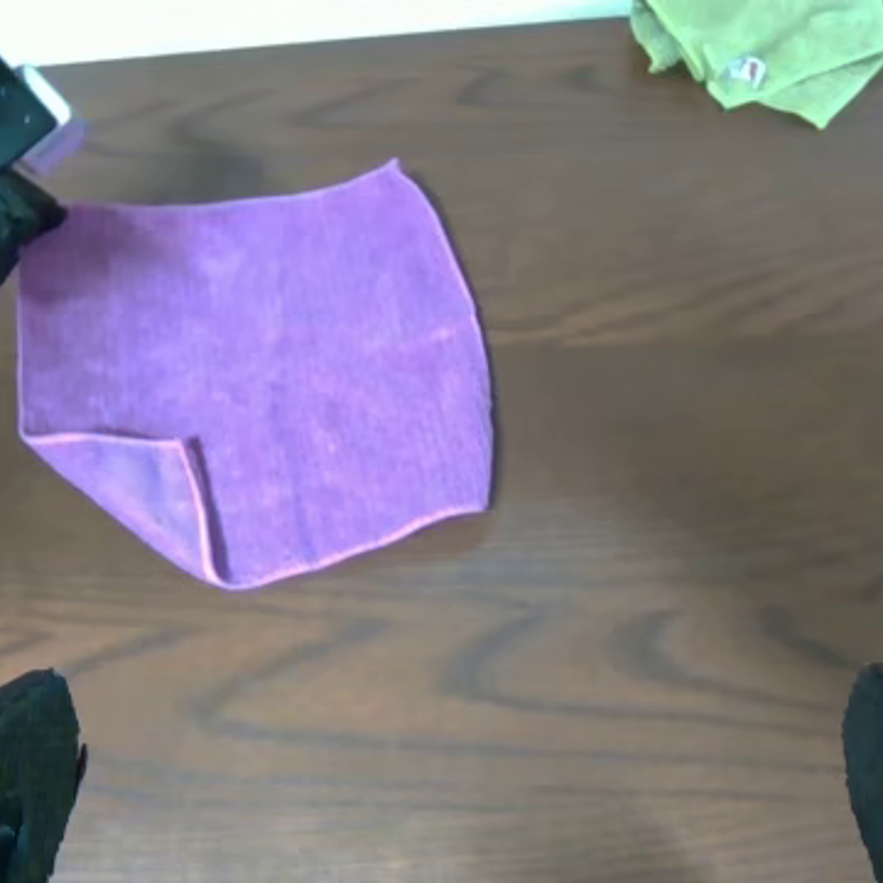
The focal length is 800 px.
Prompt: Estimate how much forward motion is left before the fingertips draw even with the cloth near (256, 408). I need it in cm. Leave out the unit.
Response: 40.4

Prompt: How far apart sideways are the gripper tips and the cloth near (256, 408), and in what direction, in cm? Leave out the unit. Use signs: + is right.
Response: -12.7

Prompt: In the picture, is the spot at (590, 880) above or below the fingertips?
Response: below

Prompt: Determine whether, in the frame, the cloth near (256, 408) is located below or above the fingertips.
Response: above

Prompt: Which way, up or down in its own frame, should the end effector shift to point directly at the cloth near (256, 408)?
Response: down

